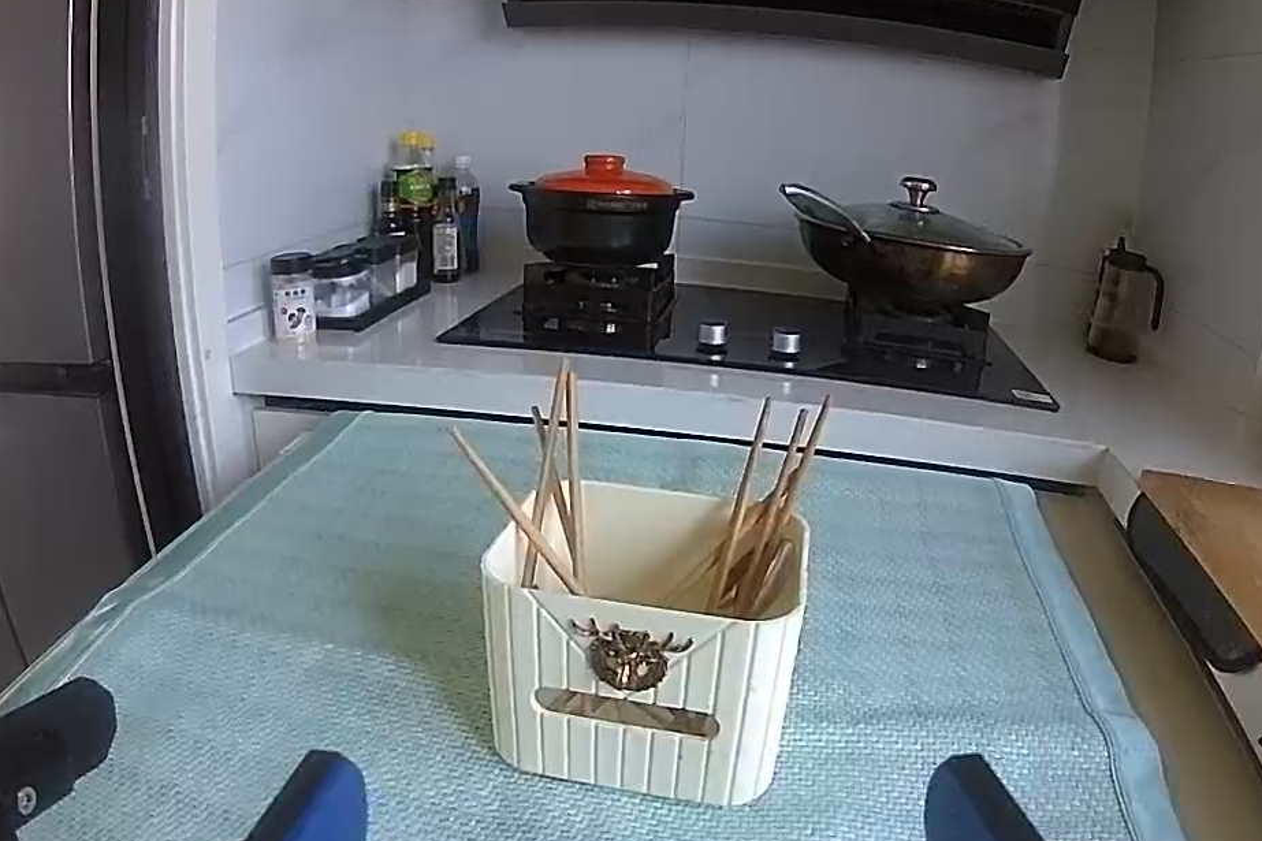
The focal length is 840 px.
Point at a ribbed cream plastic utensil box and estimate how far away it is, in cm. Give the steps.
Pixel: (696, 737)
Edges: (485, 614), (793, 662)
Size in the image = sqrt((793 - 485)^2 + (662 - 614)^2) = 312 px
Physical size ≈ 15.4 cm
Distance from the camera = focal length * physical size / size in the image = 840 * 15.4 / 312 = 41.5 cm
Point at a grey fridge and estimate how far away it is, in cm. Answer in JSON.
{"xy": [6, 416], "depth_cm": 99.7}
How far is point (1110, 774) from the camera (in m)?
0.459
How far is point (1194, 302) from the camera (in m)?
0.979
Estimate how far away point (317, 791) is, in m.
0.107
